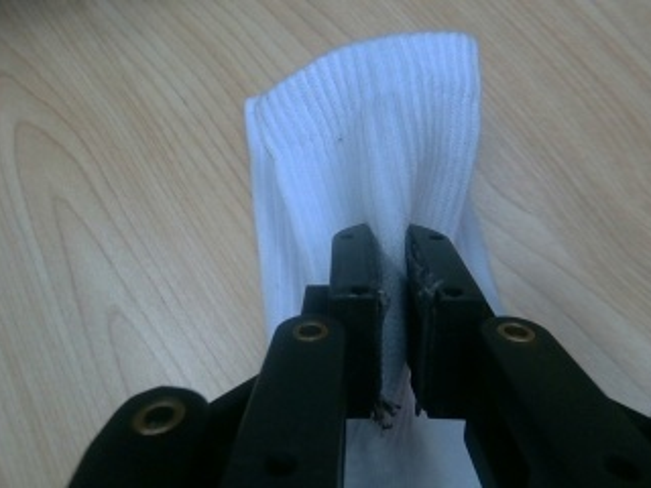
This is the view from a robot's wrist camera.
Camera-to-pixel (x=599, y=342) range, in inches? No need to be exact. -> 5 in
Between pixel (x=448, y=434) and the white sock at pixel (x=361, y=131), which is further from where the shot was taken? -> The white sock at pixel (x=361, y=131)
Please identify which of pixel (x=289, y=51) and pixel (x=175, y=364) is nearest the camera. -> Pixel (x=175, y=364)
